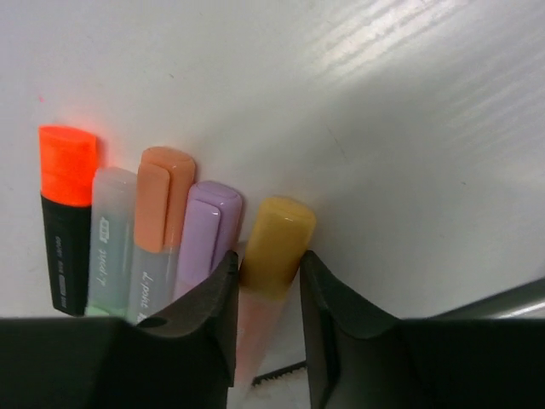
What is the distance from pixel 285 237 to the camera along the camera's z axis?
0.129m

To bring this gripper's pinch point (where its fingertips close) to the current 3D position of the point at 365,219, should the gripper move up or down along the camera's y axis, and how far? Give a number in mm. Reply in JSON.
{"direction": "up", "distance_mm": 18}

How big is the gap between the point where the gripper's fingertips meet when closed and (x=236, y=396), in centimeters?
8.1

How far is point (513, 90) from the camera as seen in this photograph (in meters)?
0.109

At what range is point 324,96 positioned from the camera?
12.4 cm

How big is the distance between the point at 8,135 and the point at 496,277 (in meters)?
0.232

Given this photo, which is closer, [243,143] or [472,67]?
[472,67]

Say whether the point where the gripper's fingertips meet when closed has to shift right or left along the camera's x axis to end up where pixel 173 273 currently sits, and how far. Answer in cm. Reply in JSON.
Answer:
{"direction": "left", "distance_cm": 4.6}

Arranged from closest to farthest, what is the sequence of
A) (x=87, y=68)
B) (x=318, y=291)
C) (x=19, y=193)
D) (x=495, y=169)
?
(x=318, y=291)
(x=495, y=169)
(x=87, y=68)
(x=19, y=193)

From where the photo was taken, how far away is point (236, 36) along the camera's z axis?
12.5 cm

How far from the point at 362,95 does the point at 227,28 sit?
0.184 ft

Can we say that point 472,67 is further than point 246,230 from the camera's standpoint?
No

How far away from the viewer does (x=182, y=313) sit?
0.080 m

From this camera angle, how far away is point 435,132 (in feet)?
0.388

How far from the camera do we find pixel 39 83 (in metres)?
0.153

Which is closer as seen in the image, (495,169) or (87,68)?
(495,169)

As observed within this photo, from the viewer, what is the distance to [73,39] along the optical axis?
0.141m

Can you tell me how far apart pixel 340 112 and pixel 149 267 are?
107 millimetres

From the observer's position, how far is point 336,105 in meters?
0.124

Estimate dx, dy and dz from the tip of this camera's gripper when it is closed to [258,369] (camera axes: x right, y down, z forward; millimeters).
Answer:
(-7, 55, 13)

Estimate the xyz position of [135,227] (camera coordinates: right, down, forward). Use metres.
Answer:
(-0.062, 0.009, 0.148)

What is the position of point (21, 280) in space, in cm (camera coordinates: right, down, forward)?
(-15.2, 4.4, 19.7)

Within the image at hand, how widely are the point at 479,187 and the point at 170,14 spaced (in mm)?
133

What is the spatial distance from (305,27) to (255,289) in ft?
0.333

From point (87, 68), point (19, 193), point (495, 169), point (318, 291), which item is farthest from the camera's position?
point (19, 193)

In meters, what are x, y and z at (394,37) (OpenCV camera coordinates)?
(0.040, -0.057, 0.112)
